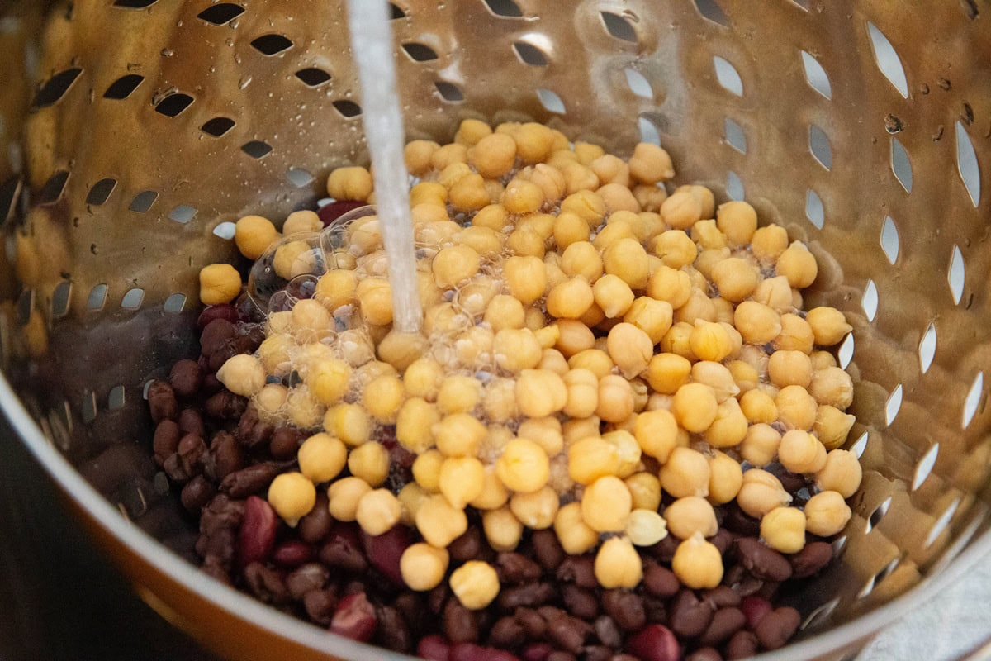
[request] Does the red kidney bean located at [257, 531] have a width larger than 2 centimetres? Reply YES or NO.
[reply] NO
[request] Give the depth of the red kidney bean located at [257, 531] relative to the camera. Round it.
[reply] 0.33 metres
